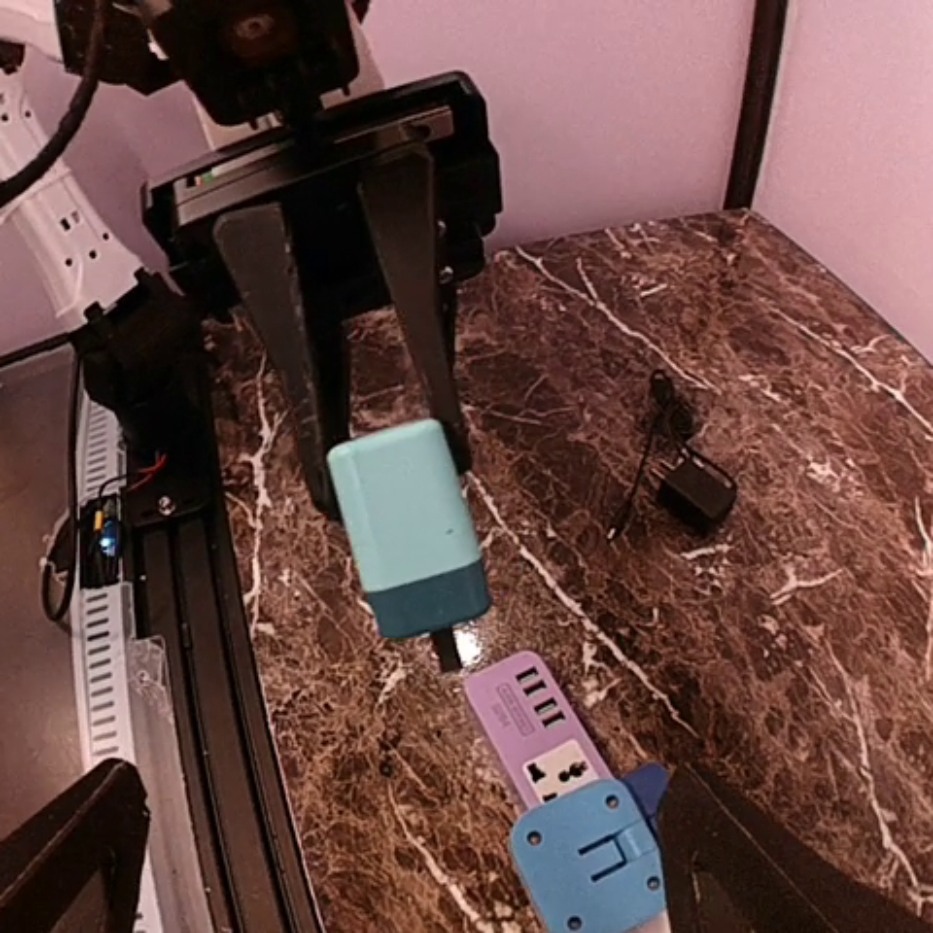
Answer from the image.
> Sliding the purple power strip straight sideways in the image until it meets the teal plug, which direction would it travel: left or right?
left
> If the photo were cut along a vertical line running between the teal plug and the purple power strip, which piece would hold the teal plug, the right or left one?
left
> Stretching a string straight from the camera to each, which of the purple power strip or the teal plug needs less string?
the teal plug
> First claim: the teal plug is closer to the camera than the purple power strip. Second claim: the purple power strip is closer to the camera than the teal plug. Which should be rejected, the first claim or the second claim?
the second claim
